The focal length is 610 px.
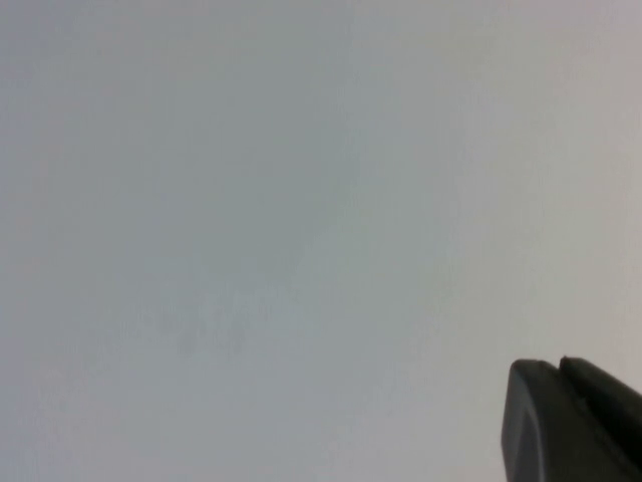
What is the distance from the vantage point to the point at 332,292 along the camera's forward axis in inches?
15.78

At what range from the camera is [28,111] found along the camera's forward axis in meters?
0.395

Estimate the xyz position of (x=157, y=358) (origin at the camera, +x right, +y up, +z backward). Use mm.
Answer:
(-110, -75, -410)

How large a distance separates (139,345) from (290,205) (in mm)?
138

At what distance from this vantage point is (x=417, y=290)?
1.309 feet

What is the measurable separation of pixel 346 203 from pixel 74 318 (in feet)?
0.643

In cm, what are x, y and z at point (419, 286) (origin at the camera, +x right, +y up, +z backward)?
(6.3, -2.6, -39.9)

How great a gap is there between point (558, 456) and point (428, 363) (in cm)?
33.0

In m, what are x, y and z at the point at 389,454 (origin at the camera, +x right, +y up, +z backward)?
(0.045, -0.139, -0.412)

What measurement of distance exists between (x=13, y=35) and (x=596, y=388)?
0.409 meters

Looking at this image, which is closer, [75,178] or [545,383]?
[545,383]

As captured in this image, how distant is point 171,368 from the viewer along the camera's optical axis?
1.346 ft

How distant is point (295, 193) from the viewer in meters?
0.394

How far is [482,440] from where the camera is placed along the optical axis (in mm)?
409

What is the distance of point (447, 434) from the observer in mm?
410

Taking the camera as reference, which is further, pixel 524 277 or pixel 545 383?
pixel 524 277

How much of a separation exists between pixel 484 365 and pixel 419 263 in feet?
0.262

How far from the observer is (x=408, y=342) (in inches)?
15.88

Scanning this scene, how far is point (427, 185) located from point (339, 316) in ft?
0.339

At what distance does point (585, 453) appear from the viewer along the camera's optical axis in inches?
3.20
